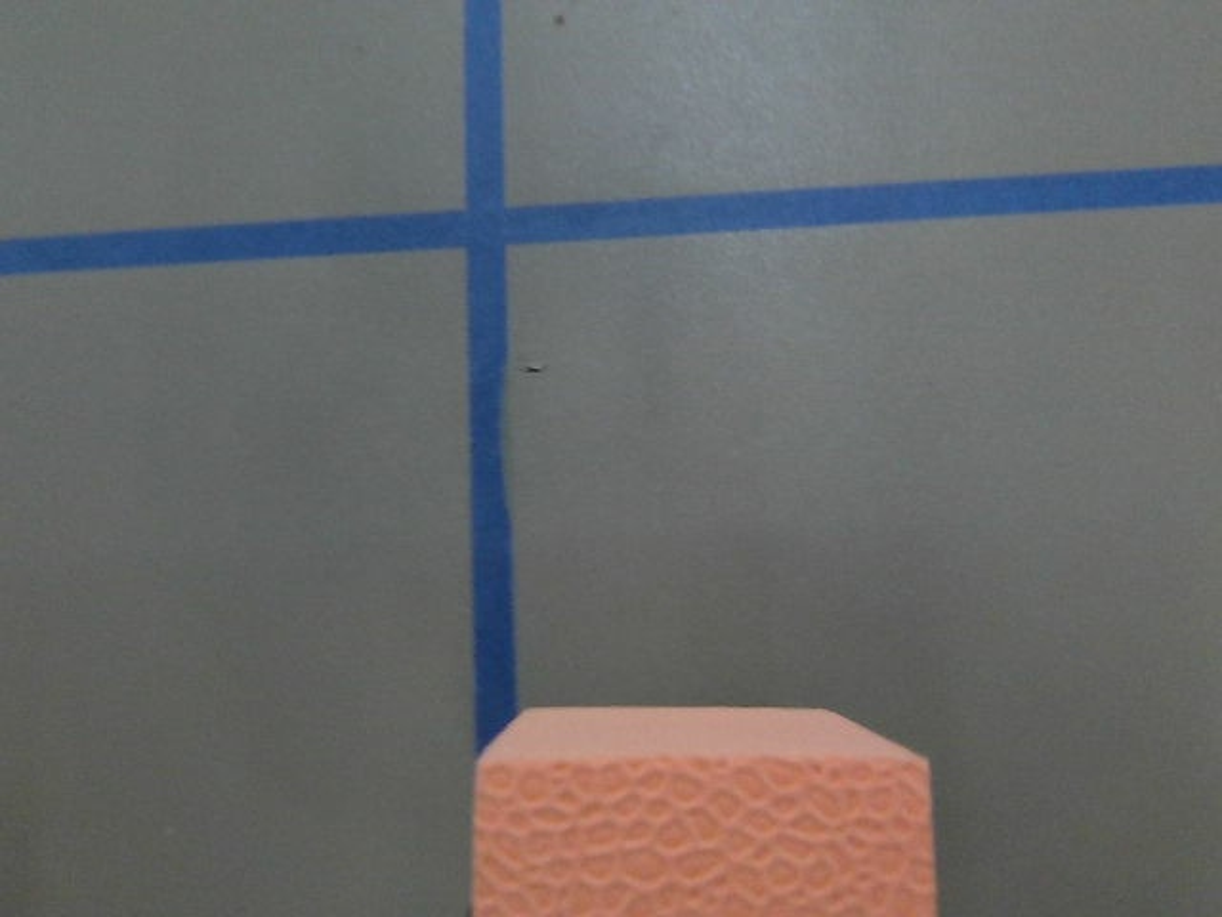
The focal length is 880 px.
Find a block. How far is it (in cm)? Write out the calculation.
Pixel: (613, 810)
Opposite edges: (474, 811), (930, 811)
Apparent span = 930 − 474 = 456 px
Actual span ≈ 6.5 cm
Depth = focal length × actual span ÷ apparent span = 880 × 6.5 ÷ 456 = 12.5 cm
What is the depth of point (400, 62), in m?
0.236
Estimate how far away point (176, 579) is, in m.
0.214
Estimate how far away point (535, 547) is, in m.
0.212
